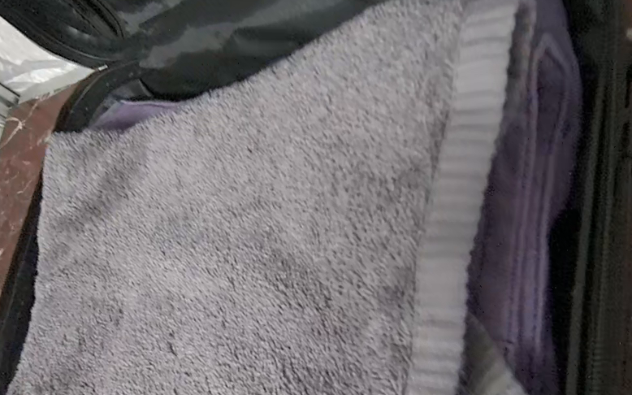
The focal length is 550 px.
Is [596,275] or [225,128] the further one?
[225,128]

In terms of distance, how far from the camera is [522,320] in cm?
20.7

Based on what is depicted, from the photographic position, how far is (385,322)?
0.208m

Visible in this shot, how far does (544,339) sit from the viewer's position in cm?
20.4

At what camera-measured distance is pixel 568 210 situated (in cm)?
22.6

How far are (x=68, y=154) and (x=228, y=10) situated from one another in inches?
5.30

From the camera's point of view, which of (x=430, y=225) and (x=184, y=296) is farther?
(x=184, y=296)

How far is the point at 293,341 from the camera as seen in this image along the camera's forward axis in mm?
229

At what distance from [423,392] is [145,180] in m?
0.216

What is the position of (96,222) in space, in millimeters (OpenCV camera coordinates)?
(-144, 16, 350)

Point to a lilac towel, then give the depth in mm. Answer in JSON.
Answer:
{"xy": [530, 174], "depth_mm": 221}

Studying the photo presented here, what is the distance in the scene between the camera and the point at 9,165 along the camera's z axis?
0.688 meters

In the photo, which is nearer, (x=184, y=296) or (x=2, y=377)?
(x=184, y=296)

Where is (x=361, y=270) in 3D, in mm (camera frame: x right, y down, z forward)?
(17, 28, 220)

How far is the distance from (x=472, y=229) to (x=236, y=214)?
12.4 cm

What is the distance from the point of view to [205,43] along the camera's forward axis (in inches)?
14.42

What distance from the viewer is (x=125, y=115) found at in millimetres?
395

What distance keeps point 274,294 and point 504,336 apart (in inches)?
3.78

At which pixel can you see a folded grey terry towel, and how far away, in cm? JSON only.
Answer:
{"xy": [238, 292], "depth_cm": 25.6}
